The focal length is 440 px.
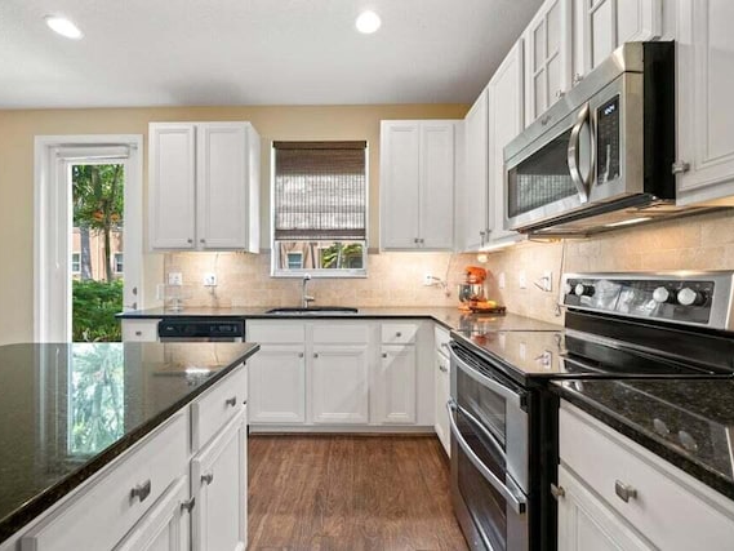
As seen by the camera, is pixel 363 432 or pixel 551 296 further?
pixel 363 432

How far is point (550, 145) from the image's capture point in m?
1.66

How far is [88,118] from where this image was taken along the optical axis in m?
3.70

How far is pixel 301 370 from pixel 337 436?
54 centimetres

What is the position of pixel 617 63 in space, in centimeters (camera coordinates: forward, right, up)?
(122, 68, 57)

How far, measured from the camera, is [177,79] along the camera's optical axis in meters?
3.21

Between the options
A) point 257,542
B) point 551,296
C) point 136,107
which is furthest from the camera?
point 136,107

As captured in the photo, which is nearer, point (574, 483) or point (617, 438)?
point (617, 438)

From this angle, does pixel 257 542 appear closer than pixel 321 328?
Yes

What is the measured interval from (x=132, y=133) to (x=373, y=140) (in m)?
2.05

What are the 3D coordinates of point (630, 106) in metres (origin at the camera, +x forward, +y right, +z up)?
(1.19, 0.70, 0.45)

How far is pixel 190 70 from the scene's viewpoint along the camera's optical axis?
10.1 ft

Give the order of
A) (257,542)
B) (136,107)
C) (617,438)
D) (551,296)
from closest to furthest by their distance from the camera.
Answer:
(617,438) < (257,542) < (551,296) < (136,107)

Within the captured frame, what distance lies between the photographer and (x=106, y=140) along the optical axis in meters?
3.68

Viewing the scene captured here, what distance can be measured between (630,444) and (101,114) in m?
4.32

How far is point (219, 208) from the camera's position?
3327mm

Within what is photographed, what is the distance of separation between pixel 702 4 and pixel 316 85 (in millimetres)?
2673

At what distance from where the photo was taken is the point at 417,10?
2.43m

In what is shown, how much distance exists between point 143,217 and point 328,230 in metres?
1.59

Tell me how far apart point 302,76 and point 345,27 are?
0.70 metres

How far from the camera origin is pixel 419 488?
7.86 ft

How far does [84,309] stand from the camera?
3854mm

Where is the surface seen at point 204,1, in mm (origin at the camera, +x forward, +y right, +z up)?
(2312, -863, 1450)
